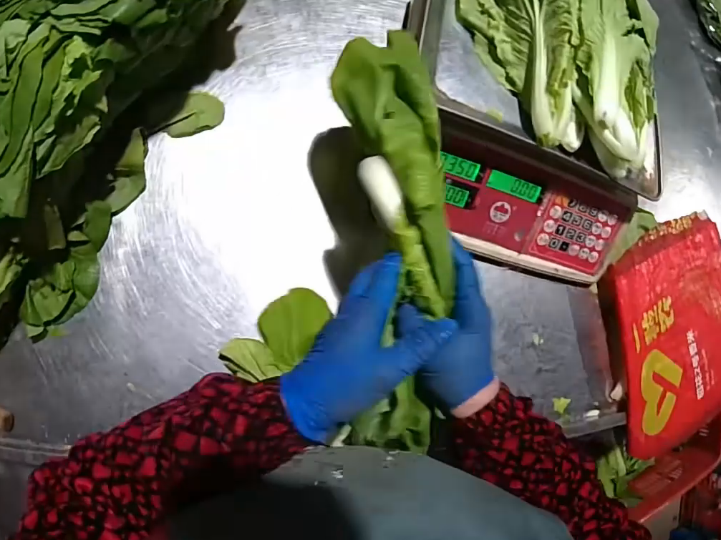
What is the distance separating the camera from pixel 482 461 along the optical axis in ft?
1.10

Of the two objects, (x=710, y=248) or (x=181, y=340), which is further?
(x=710, y=248)

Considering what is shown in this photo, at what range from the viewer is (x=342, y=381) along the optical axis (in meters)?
0.27

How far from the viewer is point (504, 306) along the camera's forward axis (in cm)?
50.3

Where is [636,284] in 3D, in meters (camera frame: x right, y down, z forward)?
(0.378, 0.017, 0.517)

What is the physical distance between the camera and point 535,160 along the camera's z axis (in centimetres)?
43.5

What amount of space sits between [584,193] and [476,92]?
172mm

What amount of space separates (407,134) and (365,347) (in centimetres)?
16.3

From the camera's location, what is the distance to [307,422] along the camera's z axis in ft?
0.86

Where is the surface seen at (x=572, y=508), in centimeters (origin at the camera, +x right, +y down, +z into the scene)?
(18.2, 20.0, 30.1)

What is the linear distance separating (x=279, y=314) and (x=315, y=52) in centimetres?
31.8

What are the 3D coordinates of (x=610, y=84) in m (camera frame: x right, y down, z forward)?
(0.254, -0.189, 0.366)

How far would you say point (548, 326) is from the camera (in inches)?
20.13

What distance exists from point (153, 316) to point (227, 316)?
0.271 feet

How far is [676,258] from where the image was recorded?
0.56 metres

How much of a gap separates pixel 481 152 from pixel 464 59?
0.10 m

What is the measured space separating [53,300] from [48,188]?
13.5 centimetres

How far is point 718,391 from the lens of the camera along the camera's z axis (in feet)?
1.78

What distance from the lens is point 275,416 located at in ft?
0.86
